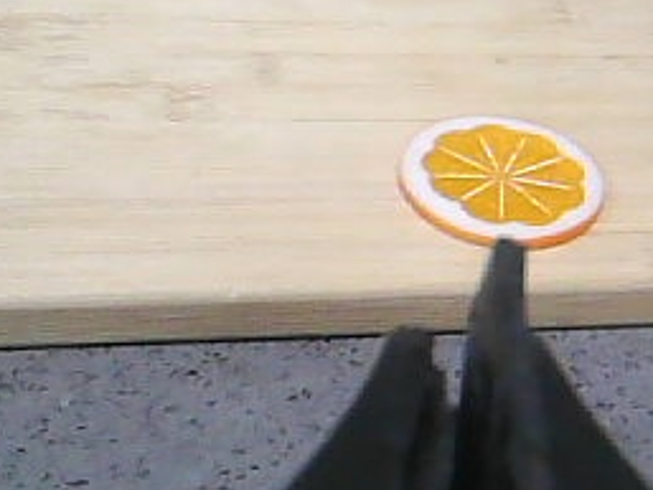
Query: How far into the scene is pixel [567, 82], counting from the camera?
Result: Looks like 39.2 centimetres.
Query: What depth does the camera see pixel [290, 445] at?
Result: It's roughly 29.9 centimetres from the lens.
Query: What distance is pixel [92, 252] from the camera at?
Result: Looks like 32.4 centimetres.
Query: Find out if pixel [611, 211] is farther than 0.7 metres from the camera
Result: no
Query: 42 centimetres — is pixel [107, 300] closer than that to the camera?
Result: yes
